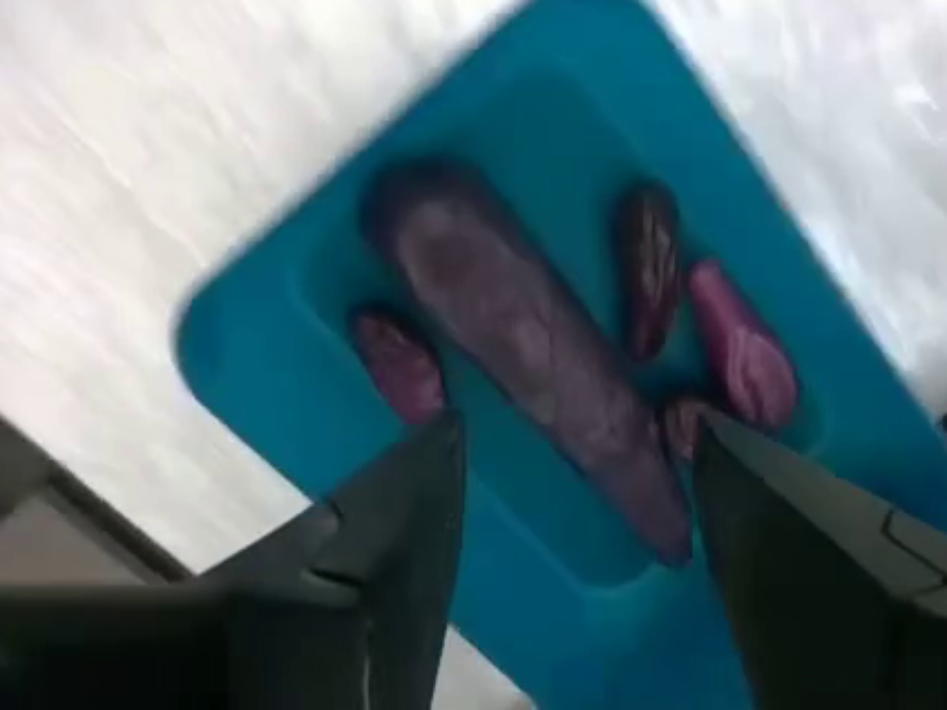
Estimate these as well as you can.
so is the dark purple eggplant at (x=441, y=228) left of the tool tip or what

yes

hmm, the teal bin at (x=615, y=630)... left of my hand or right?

right

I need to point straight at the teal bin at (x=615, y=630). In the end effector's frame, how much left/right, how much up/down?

2 centimeters to the right, then 12 centimeters down

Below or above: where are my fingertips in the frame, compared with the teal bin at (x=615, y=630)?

above

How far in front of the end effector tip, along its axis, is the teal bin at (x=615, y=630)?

about 9 centimeters

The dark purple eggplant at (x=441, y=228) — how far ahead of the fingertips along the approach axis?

about 7 centimeters

